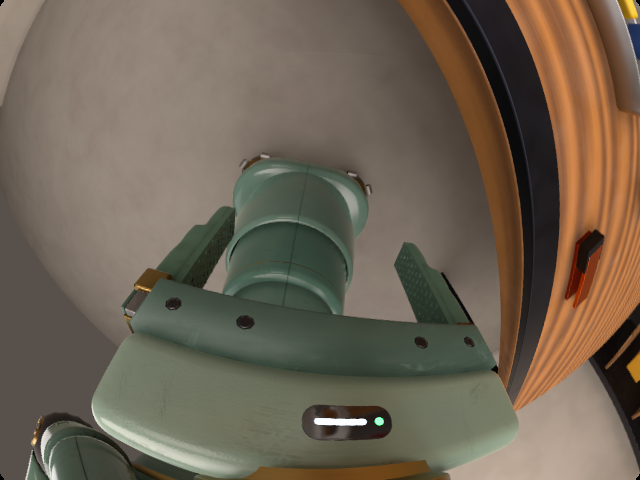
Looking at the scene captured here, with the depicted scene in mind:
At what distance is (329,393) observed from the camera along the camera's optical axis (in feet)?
0.144

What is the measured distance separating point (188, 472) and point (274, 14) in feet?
3.875

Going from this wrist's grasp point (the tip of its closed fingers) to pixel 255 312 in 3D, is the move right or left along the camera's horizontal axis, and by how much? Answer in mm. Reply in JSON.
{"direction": "left", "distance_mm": 17}

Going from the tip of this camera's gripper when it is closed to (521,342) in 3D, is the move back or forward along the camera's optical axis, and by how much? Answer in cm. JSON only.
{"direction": "forward", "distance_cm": 5.1}

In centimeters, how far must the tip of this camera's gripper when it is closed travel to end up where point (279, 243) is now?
28.9

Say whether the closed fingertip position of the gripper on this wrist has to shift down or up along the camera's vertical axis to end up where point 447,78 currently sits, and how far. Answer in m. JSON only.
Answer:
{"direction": "up", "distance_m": 0.116}

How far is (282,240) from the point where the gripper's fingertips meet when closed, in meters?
0.295

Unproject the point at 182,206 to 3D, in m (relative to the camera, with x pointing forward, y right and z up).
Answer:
(1.025, -0.670, 0.163)

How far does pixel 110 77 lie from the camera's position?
655 mm

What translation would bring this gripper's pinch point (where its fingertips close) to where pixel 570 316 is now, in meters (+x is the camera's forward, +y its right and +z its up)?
(0.062, 0.400, -0.123)

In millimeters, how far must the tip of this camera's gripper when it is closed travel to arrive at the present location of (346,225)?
440

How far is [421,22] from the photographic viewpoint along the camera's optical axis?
0.103m

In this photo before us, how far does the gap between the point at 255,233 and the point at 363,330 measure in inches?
17.30

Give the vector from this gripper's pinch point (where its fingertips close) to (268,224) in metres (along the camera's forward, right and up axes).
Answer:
(0.339, -0.108, 0.031)

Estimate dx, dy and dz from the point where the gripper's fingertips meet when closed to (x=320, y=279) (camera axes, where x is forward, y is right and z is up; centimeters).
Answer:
(24.6, 0.1, -6.8)

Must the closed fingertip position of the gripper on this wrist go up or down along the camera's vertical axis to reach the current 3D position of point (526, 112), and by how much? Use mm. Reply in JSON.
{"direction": "up", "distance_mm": 71}

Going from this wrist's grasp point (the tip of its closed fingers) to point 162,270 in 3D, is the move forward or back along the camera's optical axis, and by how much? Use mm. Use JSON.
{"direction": "back", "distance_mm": 74}

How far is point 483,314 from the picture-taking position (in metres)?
1.448

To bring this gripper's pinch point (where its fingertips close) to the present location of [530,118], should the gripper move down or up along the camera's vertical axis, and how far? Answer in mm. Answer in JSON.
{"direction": "up", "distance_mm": 69}

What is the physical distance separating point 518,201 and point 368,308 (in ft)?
4.286
